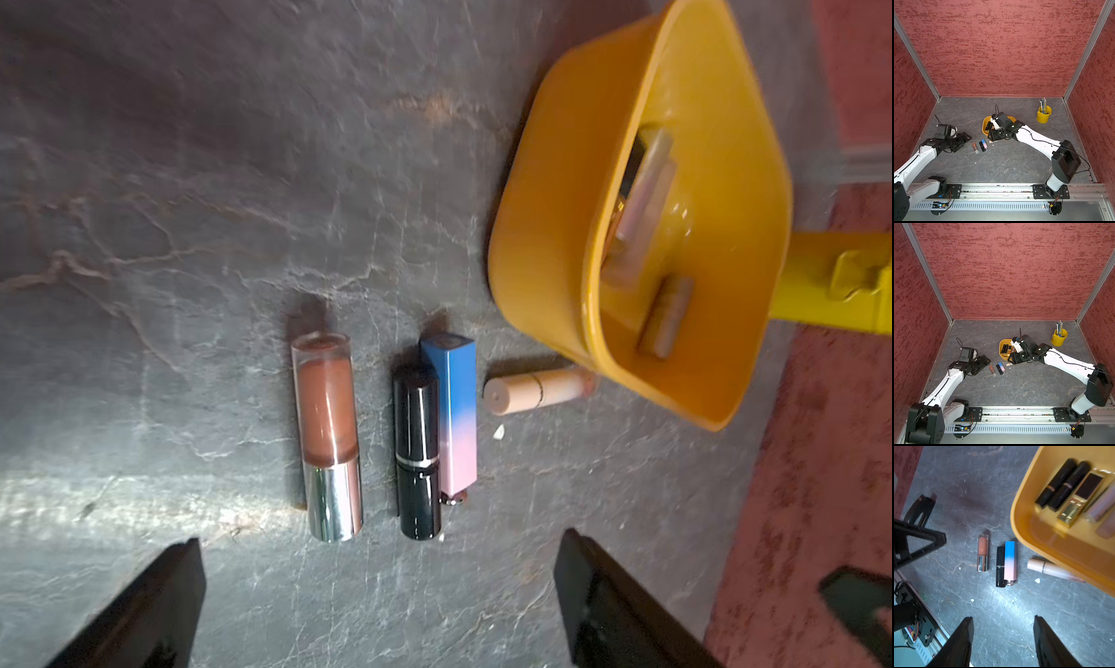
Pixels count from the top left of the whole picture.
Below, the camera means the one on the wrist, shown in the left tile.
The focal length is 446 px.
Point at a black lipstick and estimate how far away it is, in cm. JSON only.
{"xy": [416, 451], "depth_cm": 19.7}
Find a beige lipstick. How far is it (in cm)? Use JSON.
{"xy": [533, 391], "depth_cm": 24.4}
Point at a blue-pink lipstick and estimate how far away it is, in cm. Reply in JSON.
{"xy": [455, 412], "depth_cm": 20.5}
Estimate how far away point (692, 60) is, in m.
0.224
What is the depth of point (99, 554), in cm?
14.4
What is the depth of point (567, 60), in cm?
21.3
